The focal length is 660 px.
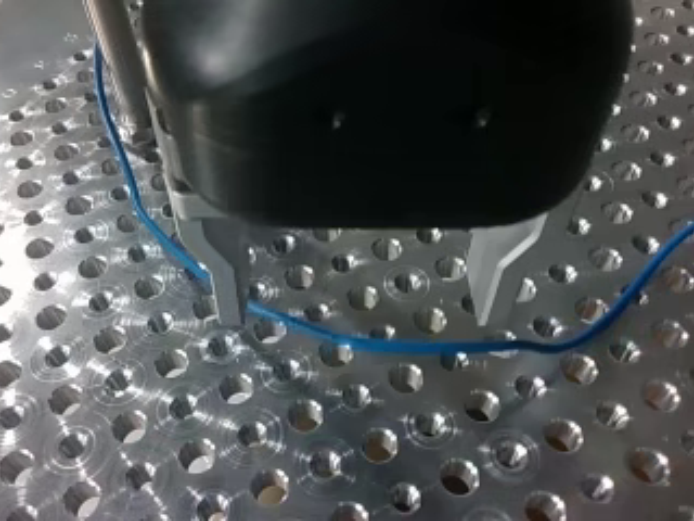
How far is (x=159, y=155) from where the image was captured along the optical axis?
0.23 meters

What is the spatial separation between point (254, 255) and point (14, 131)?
11.2cm

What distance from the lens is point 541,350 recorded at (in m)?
0.18

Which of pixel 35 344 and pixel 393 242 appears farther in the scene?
pixel 393 242

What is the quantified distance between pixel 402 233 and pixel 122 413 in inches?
3.80

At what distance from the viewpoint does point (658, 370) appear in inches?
6.88

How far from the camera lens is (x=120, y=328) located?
0.18m

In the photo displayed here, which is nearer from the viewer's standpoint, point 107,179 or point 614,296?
point 614,296

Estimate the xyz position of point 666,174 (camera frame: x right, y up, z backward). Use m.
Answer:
(0.103, 0.027, -0.220)

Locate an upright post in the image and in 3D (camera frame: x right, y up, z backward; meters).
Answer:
[116, 66], at (-0.075, 0.063, -0.212)

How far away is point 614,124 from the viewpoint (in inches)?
9.28

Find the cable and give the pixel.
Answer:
[389, 346]

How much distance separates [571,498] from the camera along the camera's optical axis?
154 millimetres

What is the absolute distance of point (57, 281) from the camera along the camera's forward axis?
0.20 meters

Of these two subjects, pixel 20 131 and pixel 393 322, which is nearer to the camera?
pixel 393 322

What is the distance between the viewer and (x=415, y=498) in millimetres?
154

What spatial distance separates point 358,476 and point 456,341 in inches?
1.83

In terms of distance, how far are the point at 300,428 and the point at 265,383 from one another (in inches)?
0.63

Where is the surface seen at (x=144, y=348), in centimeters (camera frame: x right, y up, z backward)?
(-5.6, -2.4, -18.0)
